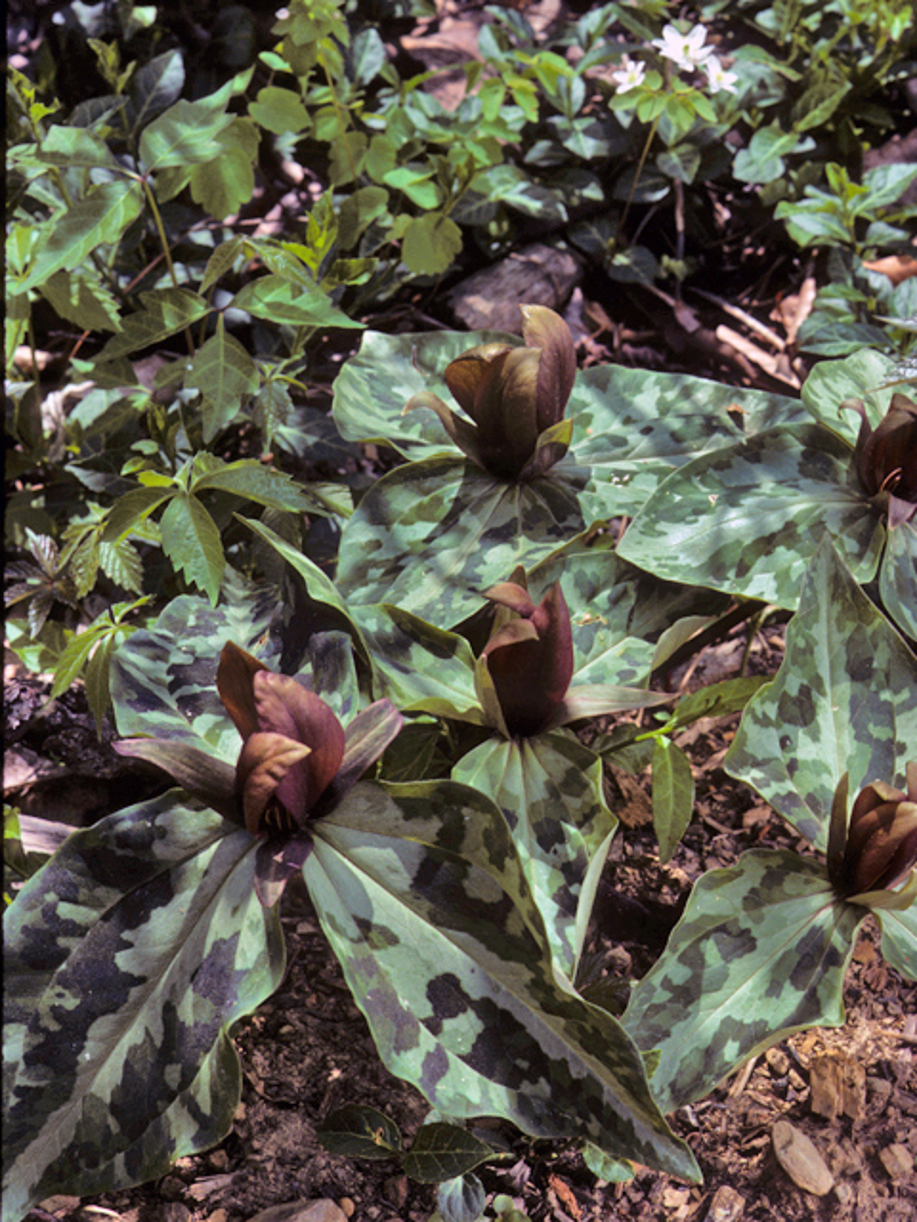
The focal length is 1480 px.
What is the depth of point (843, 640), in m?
0.42
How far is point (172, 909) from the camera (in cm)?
37.0
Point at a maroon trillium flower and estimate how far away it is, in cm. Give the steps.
Position in the image: (541, 669)
Edges: (486, 596), (593, 716)
Span in pixels = sqrt((593 - 486)**2 + (716 - 596)**2) = 161 px
True span ~ 4.2 cm
Distance = focal length * true span / span in pixels = 1480 * 4.2 / 161 = 38.6 cm
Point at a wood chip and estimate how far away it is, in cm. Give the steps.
Position in the image: (801, 1159)
Edges: (776, 1123), (826, 1194)
Span in pixels = sqrt((826 - 776)**2 + (1194 - 1123)**2) = 87 px
True span ~ 2.4 cm
Distance = focal length * true span / span in pixels = 1480 * 2.4 / 87 = 40.8 cm
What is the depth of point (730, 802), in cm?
50.8
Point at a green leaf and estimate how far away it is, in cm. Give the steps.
Position in the image: (472, 974)
Edges: (339, 806), (686, 1177)
Span in pixels = sqrt((686 - 339)**2 + (1177 - 806)**2) = 508 px
True span ~ 12.4 cm
Distance = focal length * true span / span in pixels = 1480 * 12.4 / 508 = 36.1 cm
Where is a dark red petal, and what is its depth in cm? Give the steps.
Position in the image: (304, 730)
Edges: (270, 671), (325, 787)
Span in pixels = sqrt((325 - 270)**2 + (787 - 671)**2) = 128 px
True span ~ 3.1 cm
Distance = focal length * true span / span in pixels = 1480 * 3.1 / 128 = 35.8 cm
